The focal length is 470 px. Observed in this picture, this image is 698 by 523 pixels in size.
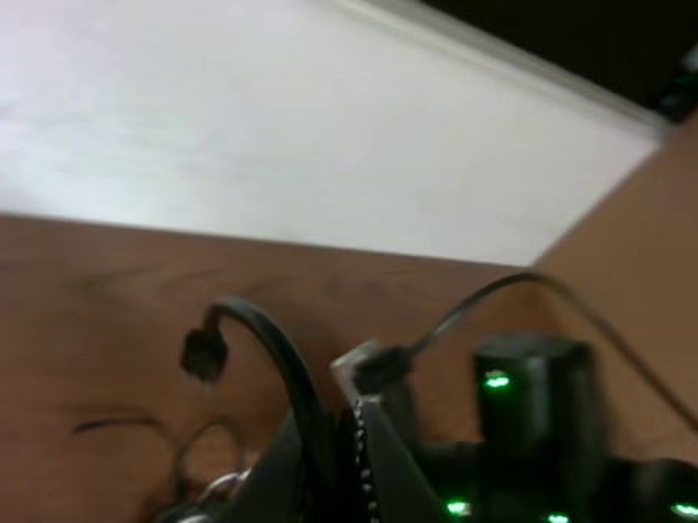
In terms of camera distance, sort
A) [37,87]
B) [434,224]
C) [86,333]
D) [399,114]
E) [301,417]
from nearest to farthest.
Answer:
[301,417] < [37,87] < [86,333] < [399,114] < [434,224]

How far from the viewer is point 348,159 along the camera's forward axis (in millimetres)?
654

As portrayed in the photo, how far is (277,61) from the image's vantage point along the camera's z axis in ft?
1.68

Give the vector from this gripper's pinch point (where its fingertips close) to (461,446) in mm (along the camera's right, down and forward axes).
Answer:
(77, 87, 215)

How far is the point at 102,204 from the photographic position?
0.59 meters

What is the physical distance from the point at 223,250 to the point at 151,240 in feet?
0.32

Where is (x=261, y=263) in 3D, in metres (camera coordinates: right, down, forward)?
(-0.128, 0.003, 0.686)

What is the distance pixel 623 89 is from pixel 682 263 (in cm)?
31.5

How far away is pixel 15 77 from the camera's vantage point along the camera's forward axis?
0.44 m

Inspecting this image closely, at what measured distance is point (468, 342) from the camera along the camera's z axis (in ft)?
2.61

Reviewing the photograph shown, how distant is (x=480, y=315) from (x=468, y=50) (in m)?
0.46

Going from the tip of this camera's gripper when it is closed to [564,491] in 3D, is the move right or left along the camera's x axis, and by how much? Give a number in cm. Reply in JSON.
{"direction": "right", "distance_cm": 12.1}

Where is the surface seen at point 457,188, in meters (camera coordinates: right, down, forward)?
(0.176, -0.120, 0.778)

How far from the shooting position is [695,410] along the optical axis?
2.622ft

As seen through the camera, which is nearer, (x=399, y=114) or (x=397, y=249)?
(x=399, y=114)

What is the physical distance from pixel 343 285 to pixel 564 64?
469 millimetres

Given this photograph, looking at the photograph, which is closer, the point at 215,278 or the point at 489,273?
the point at 215,278

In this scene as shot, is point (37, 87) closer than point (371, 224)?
Yes

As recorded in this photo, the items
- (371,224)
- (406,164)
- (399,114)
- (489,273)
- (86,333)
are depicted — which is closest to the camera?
(86,333)

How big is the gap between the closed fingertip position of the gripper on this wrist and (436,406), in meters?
0.61

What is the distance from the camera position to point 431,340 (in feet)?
2.46

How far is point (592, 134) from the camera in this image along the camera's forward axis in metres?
0.77

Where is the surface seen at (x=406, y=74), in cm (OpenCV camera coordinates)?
(6.9, -22.7, 57.6)

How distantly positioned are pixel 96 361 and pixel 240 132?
0.999ft

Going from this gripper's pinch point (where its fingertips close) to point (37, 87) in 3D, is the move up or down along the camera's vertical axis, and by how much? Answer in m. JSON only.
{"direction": "up", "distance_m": 0.206}

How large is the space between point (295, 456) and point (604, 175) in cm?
95.0

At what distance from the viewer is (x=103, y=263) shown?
0.56 metres
